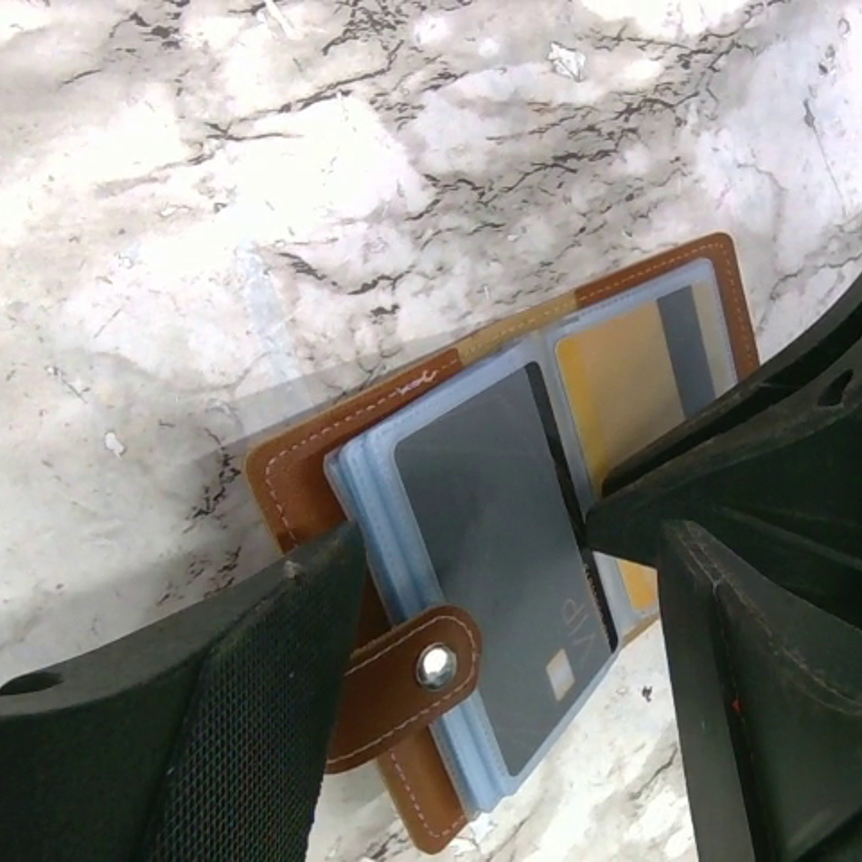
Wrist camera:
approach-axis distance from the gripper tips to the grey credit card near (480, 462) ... 3.0 centimeters
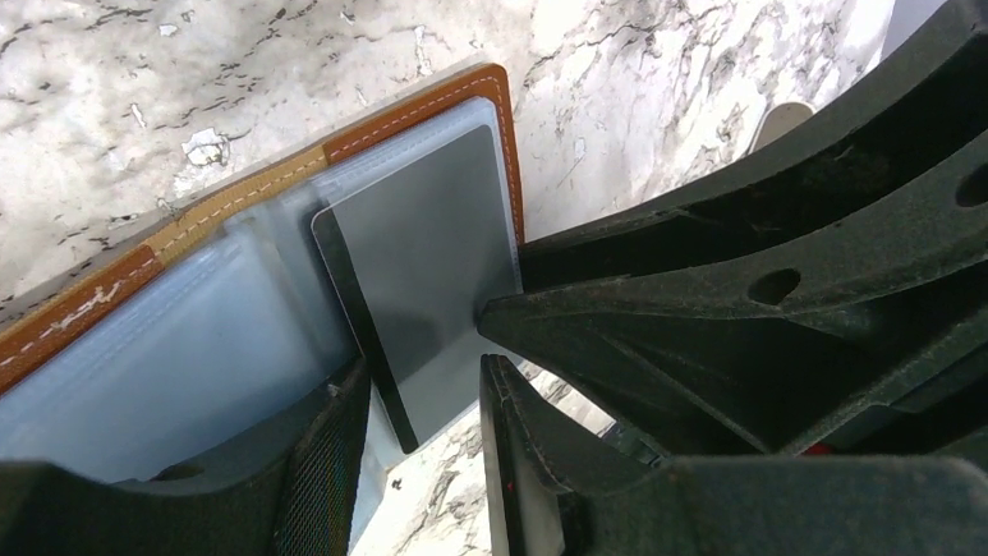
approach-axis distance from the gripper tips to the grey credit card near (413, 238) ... 1.8 centimeters
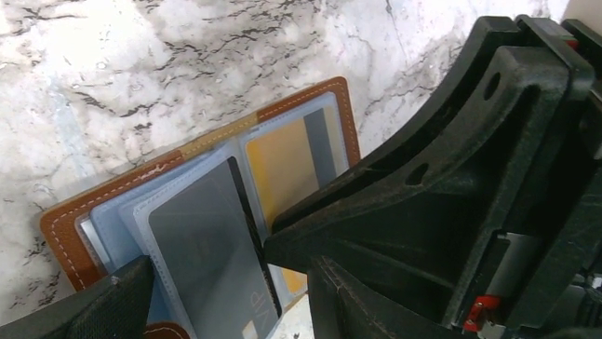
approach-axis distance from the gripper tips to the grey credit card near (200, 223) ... 1.9 centimeters
